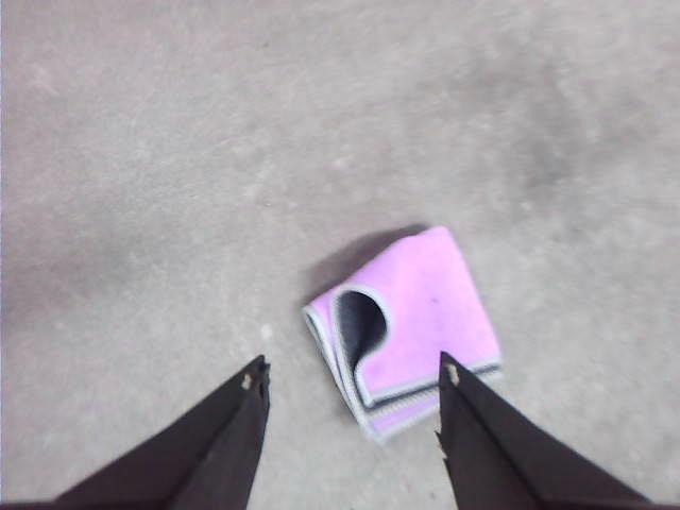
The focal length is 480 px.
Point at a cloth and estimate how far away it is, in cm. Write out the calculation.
Pixel: (409, 328)
Edge pixels: (331, 372), (477, 293)
Size in the image = sqrt((477 - 331)^2 + (372 - 293)^2) = 166 px
True size: about 12.6 cm
Distance from the camera = focal length * true size / size in the image = 480 * 12.6 / 166 = 36.4 cm
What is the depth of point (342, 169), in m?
0.390
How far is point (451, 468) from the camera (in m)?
0.108
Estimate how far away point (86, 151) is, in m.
0.337
